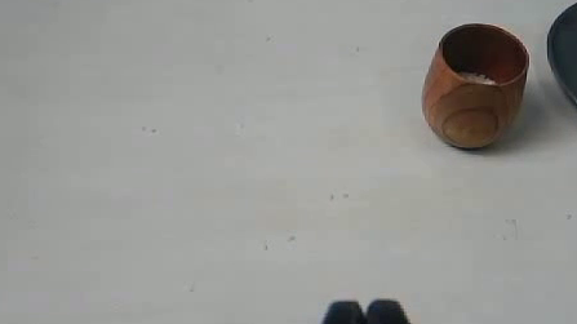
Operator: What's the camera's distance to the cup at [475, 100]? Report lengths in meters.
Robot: ~0.449 meters
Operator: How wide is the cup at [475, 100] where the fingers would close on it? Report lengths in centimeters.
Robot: ~6.9 centimeters
